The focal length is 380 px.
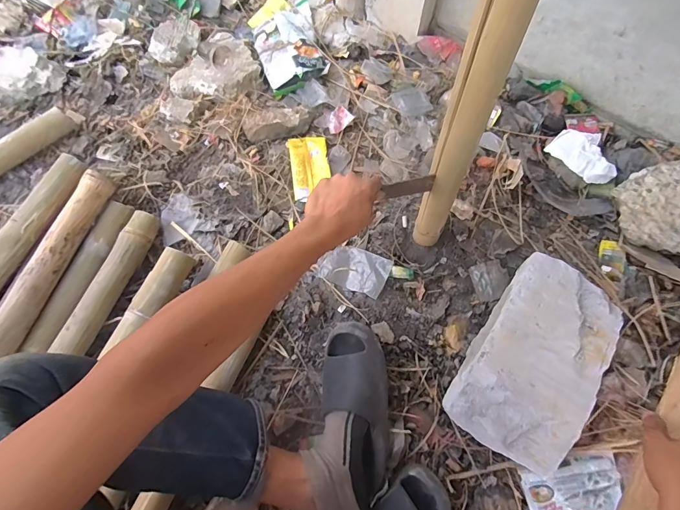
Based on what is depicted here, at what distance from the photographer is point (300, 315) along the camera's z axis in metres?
0.758

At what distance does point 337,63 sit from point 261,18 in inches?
10.78

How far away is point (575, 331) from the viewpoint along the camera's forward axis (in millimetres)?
658

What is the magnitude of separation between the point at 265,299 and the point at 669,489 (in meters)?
0.445

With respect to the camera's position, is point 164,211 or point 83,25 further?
point 83,25

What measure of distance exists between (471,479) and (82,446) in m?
0.646

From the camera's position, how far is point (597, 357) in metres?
0.647

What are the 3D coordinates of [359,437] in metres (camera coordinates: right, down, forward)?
(0.033, 0.291, 0.614)

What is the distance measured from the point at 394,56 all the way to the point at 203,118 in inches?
20.93

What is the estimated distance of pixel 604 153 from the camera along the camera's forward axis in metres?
0.880

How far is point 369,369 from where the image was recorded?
64.8 centimetres

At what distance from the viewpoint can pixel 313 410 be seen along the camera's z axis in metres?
0.715

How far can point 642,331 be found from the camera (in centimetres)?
70.8

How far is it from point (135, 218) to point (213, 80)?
411mm

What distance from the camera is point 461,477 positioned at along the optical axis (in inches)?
26.75

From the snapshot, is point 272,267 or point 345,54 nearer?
point 272,267

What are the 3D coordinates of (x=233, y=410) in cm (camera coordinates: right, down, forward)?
(-15.5, 22.6, 56.7)

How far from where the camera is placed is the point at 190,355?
1.155 ft

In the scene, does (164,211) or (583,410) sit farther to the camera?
(164,211)

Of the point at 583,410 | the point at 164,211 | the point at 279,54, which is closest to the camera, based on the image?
the point at 583,410

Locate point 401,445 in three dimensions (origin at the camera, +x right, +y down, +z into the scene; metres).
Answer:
(0.108, 0.328, 0.660)

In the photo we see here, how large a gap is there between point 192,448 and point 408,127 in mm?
792

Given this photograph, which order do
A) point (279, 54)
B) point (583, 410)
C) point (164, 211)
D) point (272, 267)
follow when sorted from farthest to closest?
point (279, 54), point (164, 211), point (583, 410), point (272, 267)
